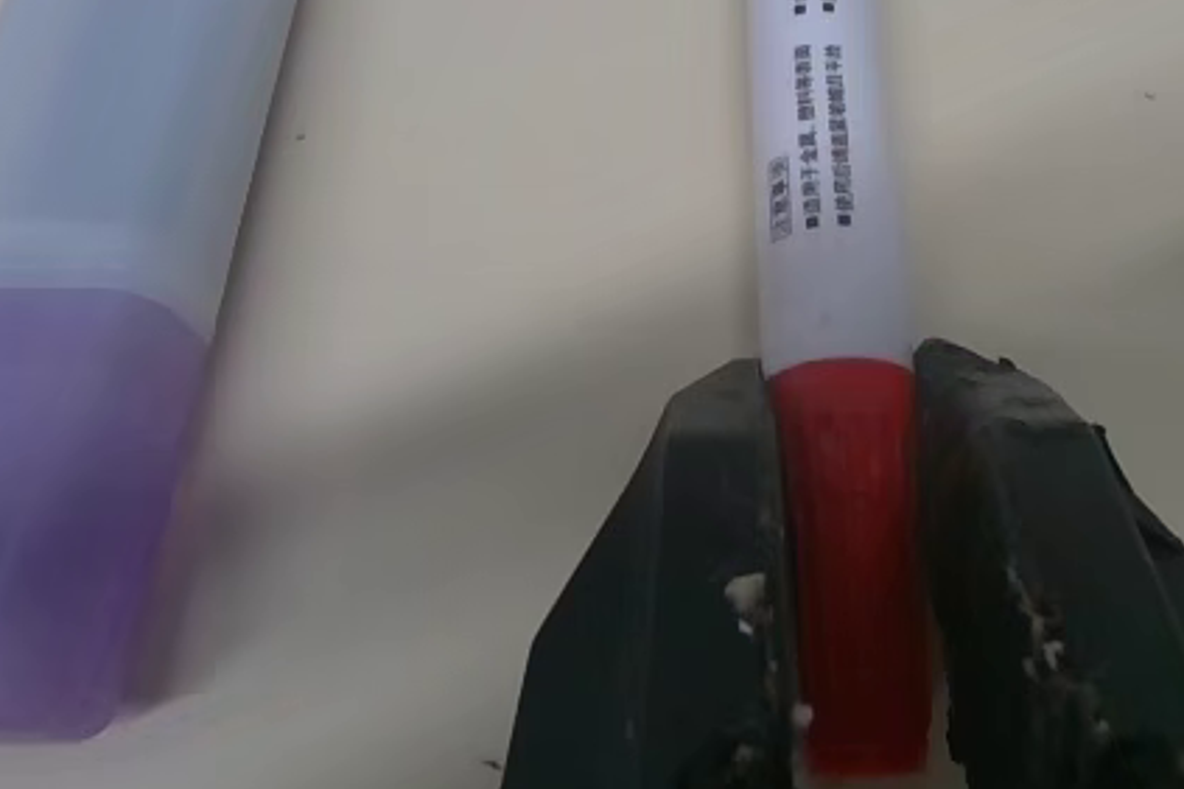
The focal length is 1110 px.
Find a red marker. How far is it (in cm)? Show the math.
Pixel: (838, 345)
Edges: (760, 200), (897, 193)
Span in pixels = √((897 - 760)² + (200 - 193)²) = 137 px
Real span ≈ 1.3 cm
Distance = focal length × real span / span in pixels = 1110 × 1.3 / 137 = 10.5 cm
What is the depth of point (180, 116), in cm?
10.9
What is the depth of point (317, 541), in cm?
10.2
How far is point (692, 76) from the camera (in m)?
0.125
